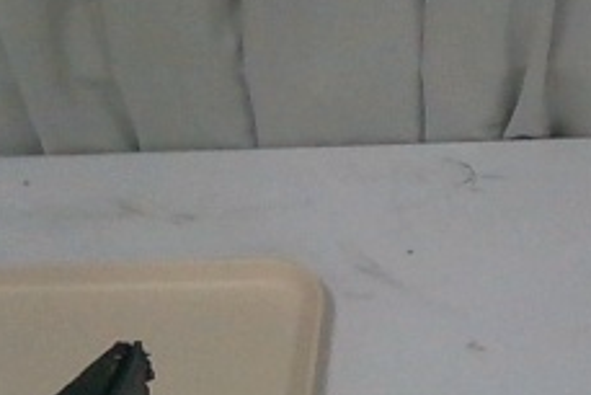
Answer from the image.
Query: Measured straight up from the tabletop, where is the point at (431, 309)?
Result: 0.0 cm
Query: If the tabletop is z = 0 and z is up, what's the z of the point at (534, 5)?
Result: 9.9 cm
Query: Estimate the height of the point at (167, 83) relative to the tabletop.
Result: 5.4 cm
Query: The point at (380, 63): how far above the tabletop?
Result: 6.2 cm
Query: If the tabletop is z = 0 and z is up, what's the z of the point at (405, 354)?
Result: 0.0 cm
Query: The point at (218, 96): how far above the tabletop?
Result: 4.3 cm
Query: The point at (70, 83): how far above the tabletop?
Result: 5.5 cm
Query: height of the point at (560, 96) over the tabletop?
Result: 3.4 cm
